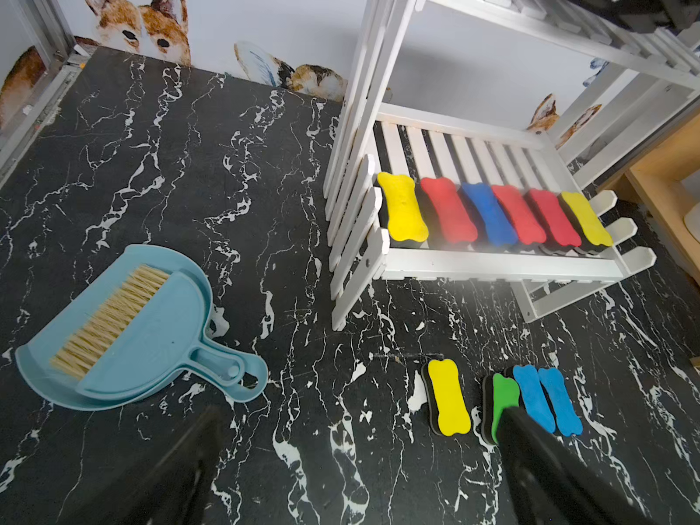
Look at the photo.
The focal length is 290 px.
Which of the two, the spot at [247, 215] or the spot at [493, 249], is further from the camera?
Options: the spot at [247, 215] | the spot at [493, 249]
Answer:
the spot at [247, 215]
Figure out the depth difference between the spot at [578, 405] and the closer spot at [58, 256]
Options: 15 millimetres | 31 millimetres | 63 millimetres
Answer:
63 millimetres
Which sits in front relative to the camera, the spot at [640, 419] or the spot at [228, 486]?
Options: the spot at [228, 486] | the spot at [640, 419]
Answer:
the spot at [228, 486]
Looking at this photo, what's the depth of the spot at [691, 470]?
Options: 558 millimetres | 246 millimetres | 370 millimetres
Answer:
370 millimetres
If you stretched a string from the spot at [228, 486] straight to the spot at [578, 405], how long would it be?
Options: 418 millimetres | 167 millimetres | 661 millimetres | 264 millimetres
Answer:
418 millimetres
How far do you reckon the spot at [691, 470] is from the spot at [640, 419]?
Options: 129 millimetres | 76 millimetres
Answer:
76 millimetres
